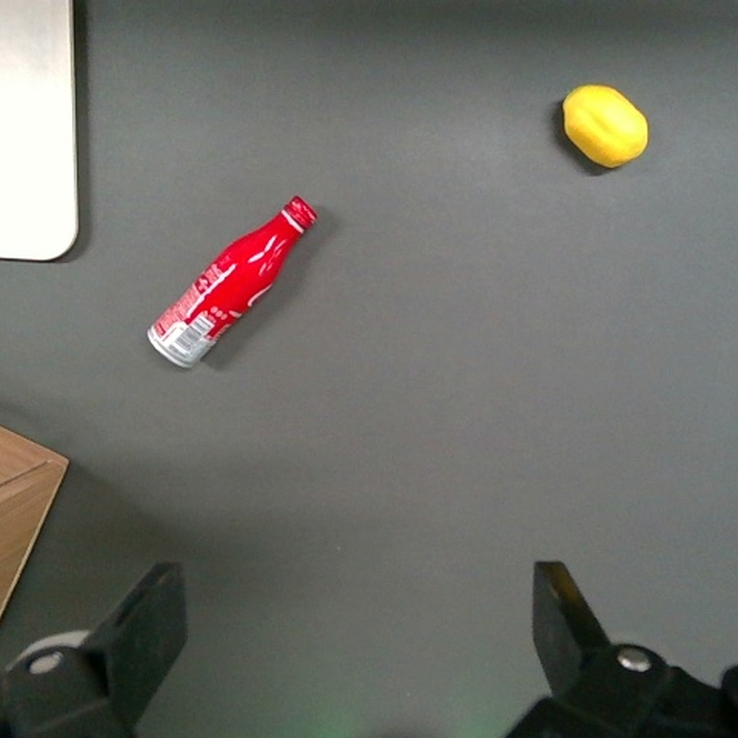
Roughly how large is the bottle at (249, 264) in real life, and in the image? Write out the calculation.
True span ≈ 18.4 cm
Endpoints: (162, 354), (308, 205)
Span in pixels = √((308 − 162)² + (354 − 205)²) = 209 px
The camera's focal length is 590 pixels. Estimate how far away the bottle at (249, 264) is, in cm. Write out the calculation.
Depth = focal length × true span / span in pixels = 590 × 18.4 / 209 = 51.9 cm
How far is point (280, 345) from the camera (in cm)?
58.1
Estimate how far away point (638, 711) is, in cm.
8.2
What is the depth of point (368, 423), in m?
0.593
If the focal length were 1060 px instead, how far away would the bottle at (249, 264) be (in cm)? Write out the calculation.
Depth = focal length × true span / span in pixels = 1060 × 18.4 / 209 = 93.3 cm
